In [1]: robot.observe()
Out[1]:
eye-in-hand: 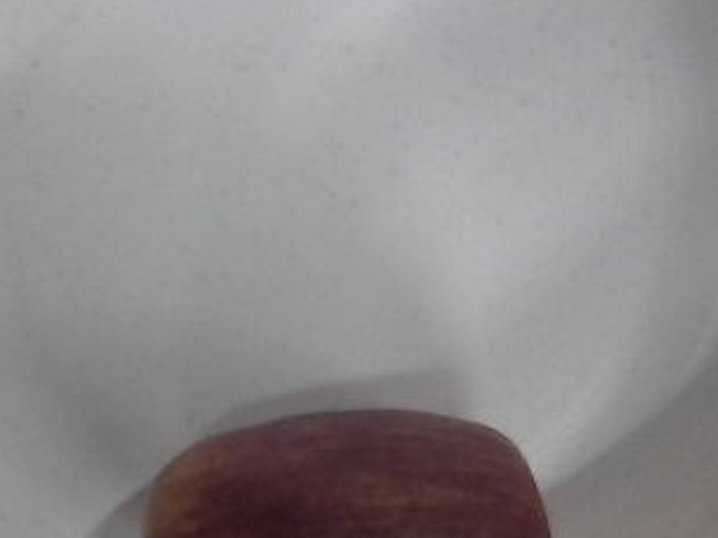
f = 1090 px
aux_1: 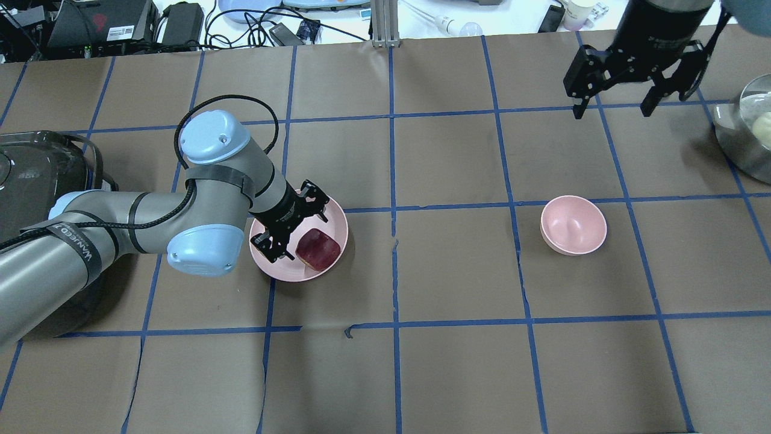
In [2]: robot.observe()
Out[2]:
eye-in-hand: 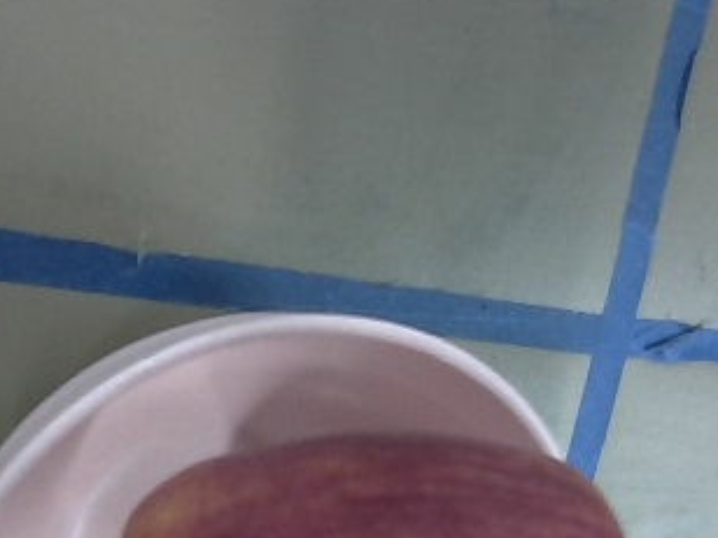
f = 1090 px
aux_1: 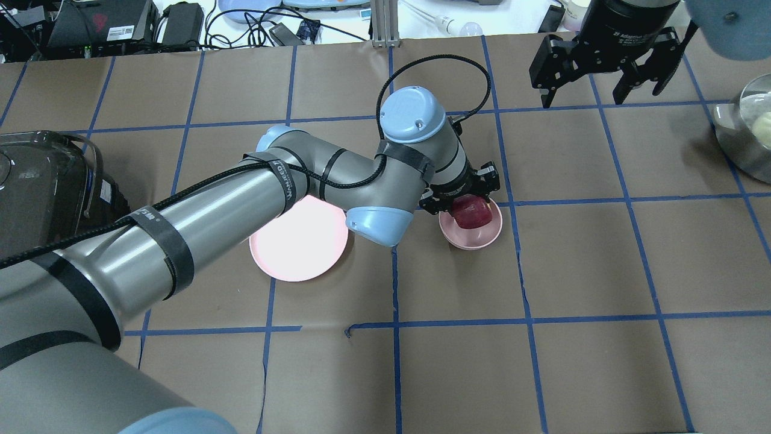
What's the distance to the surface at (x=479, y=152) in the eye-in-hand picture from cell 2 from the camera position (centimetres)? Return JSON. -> {"answer_cm": 24.3}
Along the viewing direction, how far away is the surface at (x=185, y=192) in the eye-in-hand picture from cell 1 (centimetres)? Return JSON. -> {"answer_cm": 19.5}
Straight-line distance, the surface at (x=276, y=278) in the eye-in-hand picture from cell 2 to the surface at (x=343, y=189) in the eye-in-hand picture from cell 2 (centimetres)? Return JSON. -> {"answer_cm": 2.3}
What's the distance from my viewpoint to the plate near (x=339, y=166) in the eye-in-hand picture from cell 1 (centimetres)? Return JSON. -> {"answer_cm": 19.8}
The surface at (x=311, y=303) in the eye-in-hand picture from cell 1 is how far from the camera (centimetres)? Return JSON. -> {"answer_cm": 20.4}
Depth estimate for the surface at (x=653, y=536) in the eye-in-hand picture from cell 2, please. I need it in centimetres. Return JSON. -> {"answer_cm": 28.5}
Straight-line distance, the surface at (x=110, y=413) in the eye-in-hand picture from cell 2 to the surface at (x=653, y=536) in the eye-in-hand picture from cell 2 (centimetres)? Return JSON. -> {"answer_cm": 15.2}
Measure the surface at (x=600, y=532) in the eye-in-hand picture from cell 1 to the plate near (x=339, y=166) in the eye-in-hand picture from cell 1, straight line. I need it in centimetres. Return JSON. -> {"answer_cm": 9.0}
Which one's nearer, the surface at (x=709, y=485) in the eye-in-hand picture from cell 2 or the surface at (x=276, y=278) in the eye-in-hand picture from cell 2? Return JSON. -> {"answer": "surface at (x=276, y=278) in the eye-in-hand picture from cell 2"}
